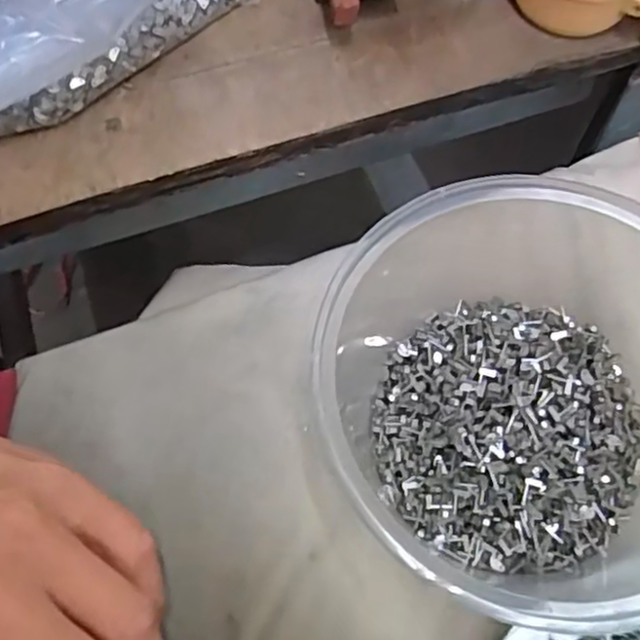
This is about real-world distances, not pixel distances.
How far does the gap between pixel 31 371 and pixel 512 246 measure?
22.2 centimetres

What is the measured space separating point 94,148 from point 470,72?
0.172 m

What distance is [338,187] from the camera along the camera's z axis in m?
0.380

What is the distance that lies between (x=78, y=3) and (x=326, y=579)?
0.241 meters

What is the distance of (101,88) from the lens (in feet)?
1.000

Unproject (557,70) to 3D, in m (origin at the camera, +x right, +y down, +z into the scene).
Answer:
(0.113, -0.119, 0.318)

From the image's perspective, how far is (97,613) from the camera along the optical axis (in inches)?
7.51

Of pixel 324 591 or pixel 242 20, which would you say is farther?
pixel 242 20

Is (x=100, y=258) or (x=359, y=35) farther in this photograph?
(x=100, y=258)

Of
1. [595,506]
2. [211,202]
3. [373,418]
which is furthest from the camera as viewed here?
[211,202]

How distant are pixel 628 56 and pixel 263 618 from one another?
299 mm

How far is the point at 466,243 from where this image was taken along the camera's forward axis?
1.088 feet

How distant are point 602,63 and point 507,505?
0.218 m

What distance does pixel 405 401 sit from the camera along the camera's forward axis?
0.878 feet

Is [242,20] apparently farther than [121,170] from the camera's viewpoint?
Yes

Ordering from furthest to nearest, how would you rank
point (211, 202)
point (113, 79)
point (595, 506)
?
point (211, 202)
point (113, 79)
point (595, 506)

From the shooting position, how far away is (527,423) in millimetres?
252

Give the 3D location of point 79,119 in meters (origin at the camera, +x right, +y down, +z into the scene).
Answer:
(-0.106, -0.089, 0.306)

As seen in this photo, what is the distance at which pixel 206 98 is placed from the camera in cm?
31.3

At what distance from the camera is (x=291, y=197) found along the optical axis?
0.375 m

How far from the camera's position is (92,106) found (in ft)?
1.007

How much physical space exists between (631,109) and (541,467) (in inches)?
8.58

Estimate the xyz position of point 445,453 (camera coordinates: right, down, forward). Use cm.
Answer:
(4.7, 4.9, 25.6)
